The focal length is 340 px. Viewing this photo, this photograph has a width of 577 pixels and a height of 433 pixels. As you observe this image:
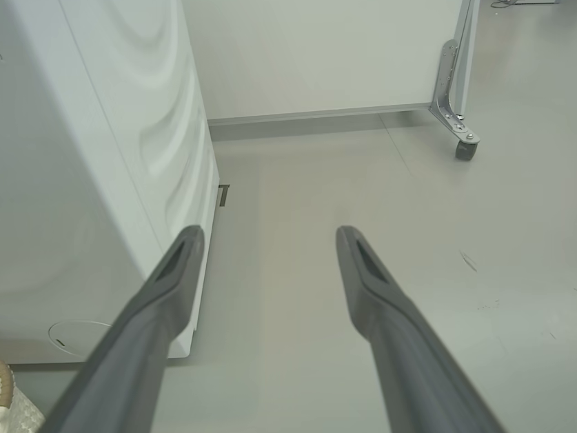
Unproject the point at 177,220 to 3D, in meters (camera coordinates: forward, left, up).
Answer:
(0.446, 0.150, -0.005)

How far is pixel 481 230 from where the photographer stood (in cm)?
65.4

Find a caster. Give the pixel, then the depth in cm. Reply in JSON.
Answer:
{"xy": [464, 150], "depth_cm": 83.8}

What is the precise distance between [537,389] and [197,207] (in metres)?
0.527

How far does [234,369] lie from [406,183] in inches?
21.80

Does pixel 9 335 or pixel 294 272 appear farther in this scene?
pixel 294 272

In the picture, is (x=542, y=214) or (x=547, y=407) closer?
(x=547, y=407)

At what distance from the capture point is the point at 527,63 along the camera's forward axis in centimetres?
140.9

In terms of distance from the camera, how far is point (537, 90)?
1.173 m

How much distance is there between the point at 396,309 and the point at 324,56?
86.2cm

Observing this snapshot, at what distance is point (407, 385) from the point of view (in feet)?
0.215

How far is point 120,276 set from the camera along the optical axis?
31.9 cm

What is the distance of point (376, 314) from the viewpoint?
8.5cm

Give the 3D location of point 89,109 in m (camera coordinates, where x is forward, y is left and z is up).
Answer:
(0.246, 0.151, 0.081)

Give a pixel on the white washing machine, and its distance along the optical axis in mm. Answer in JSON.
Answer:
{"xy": [56, 129], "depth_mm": 221}

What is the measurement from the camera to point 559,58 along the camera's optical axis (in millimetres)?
1437

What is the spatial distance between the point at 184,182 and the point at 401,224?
420mm

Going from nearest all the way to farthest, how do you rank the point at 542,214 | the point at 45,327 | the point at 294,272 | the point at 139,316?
1. the point at 139,316
2. the point at 45,327
3. the point at 294,272
4. the point at 542,214

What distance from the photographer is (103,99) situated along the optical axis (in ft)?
0.891
